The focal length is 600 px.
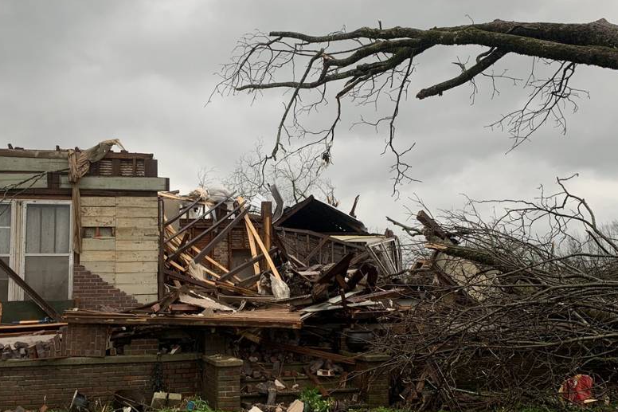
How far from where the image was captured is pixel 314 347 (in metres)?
9.98

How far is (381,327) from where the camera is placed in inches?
399

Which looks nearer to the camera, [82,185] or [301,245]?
[82,185]

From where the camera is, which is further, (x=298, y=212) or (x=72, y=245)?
(x=298, y=212)

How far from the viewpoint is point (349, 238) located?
1938 cm

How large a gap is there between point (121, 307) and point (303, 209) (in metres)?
10.4

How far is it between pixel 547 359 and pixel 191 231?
9.58 metres

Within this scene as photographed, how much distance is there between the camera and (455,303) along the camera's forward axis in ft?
29.9

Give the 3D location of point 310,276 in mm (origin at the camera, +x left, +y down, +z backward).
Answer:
(-17, 1402, -11846)

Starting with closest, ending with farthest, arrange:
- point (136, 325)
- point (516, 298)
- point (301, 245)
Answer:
point (516, 298) → point (136, 325) → point (301, 245)

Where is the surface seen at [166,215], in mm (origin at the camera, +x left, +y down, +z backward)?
(3534, 245, -14635)

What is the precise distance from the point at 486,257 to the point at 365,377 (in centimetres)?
257

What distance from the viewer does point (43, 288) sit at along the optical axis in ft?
32.8

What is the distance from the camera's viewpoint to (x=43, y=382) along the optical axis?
8.35 meters

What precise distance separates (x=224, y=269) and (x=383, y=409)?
5.80 meters

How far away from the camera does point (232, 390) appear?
8.18 meters

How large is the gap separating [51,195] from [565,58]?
8237 millimetres

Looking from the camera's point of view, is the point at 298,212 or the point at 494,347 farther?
the point at 298,212

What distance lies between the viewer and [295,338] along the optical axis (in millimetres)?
9847

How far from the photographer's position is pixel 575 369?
6.99 metres

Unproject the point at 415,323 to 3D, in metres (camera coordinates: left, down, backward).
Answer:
(-1.59, 1.76, -8.96)

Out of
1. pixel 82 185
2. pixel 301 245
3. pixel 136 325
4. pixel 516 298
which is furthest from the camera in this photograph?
pixel 301 245

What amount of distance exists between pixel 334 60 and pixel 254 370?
4747 mm
